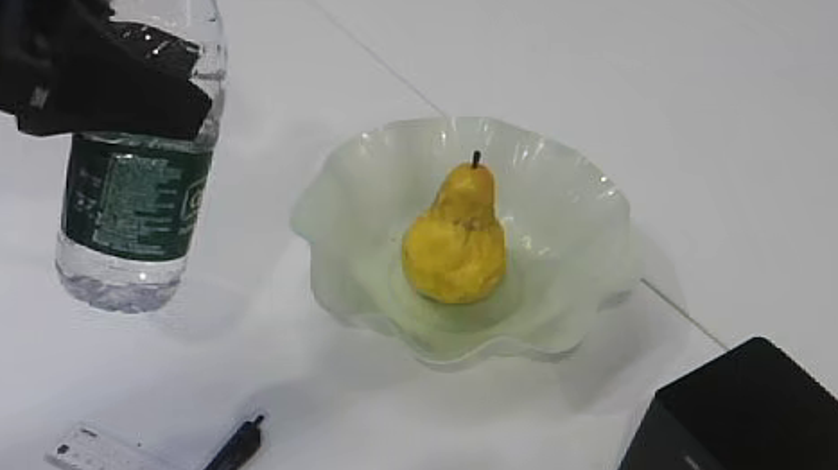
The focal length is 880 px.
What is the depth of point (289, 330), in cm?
56.5
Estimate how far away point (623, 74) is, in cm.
76.1
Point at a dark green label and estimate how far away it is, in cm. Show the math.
Location: (133, 198)
Edge pixels: (67, 192), (200, 209)
Apparent span = √((200 - 67)² + (209 - 192)²) = 134 px
Physical span ≈ 5.6 cm
Distance from the camera = focal length · physical span / apparent span = 880 · 5.6 / 134 = 36.8 cm
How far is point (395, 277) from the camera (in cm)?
59.3
